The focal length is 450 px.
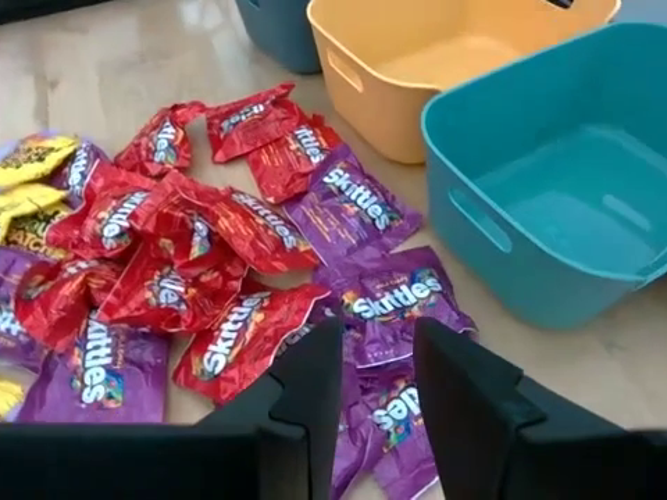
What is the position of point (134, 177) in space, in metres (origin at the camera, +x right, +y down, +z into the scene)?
(-0.140, -0.051, 0.318)

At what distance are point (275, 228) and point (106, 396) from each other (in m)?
0.130

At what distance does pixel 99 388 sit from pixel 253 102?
24.4cm

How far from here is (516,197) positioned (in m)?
0.310

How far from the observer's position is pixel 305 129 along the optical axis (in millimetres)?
348

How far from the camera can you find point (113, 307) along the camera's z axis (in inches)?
9.47

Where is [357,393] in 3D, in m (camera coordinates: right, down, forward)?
(0.012, 0.072, 0.227)

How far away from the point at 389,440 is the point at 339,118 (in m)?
0.256

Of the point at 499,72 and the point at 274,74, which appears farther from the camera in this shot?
the point at 274,74

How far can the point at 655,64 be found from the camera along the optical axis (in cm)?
29.9

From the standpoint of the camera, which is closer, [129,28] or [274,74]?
[274,74]

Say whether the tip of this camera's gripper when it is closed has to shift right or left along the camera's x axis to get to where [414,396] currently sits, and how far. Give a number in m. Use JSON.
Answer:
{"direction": "right", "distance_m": 0.030}

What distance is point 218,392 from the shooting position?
218mm

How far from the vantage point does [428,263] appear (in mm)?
273

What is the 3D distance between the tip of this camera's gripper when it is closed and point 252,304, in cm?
14.8

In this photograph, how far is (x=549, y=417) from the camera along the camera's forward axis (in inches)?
2.35

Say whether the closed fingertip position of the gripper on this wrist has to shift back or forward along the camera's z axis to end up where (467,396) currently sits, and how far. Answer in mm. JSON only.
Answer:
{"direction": "back", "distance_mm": 37}

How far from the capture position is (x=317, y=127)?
356 millimetres

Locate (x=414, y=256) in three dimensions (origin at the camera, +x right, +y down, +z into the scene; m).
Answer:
(0.050, 0.004, 0.279)

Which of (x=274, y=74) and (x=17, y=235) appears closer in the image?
(x=17, y=235)

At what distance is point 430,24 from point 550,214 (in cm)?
21.3

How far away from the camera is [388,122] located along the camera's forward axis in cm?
30.3

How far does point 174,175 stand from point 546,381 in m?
0.266

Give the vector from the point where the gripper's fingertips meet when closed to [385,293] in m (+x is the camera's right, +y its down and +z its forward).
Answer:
(0.018, 0.006, 0.145)

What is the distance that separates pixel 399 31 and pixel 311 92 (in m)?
0.092

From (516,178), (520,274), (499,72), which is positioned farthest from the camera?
(516,178)

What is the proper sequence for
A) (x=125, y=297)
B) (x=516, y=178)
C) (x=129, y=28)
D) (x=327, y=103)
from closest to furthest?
(x=125, y=297), (x=516, y=178), (x=327, y=103), (x=129, y=28)
